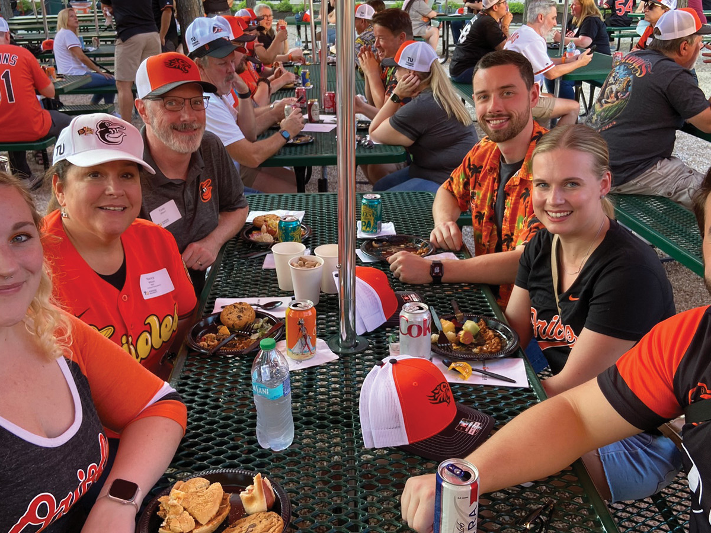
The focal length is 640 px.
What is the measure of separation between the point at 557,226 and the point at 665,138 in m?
2.60

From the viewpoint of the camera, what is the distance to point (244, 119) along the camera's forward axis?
15.7ft

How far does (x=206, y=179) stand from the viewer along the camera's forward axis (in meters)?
3.16

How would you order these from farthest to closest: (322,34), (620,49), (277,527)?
(620,49), (322,34), (277,527)

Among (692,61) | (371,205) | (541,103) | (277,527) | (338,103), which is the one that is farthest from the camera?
(541,103)

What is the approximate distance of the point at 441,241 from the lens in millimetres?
2942

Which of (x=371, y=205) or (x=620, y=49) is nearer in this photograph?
(x=371, y=205)

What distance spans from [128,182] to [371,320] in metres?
0.97

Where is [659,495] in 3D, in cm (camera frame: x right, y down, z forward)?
(84, 64, 177)

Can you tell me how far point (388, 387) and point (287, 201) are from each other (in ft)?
7.51

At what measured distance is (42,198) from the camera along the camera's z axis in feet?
20.8

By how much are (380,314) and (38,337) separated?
1.11 meters

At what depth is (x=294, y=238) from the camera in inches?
114

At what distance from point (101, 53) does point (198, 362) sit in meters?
9.42

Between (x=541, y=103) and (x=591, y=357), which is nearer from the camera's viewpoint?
(x=591, y=357)

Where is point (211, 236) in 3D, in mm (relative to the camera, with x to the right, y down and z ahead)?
(-695, -144, 3066)

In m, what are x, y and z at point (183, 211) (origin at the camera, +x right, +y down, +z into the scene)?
(-0.83, -0.26, 3.08)

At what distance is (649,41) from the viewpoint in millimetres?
4553

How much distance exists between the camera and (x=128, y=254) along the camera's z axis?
7.31ft

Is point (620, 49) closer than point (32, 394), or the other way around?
point (32, 394)

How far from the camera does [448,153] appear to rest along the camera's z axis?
445 centimetres

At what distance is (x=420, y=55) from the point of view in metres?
4.42

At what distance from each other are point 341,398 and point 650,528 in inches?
33.3
